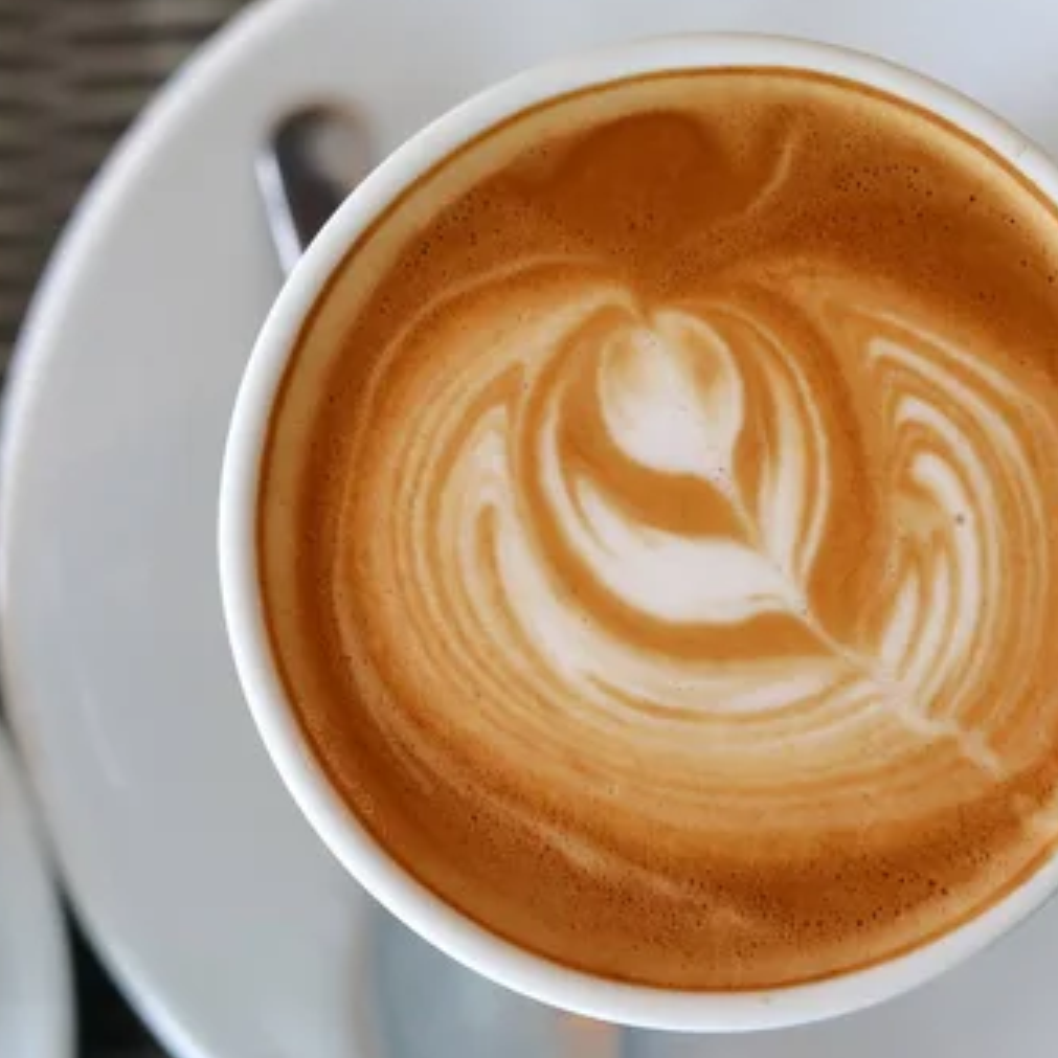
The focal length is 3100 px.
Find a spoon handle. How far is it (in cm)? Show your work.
Location: (309, 174)
Edges: (280, 271), (334, 105)
Size in the image = sqrt((334 - 280)^2 + (271 - 105)^2) = 175 px
Real size ≈ 1.9 cm
Distance from the camera = focal length * real size / size in the image = 3100 * 1.9 / 175 = 33.7 cm
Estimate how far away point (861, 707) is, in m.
0.32
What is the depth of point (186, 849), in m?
0.34
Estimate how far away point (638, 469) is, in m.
0.32
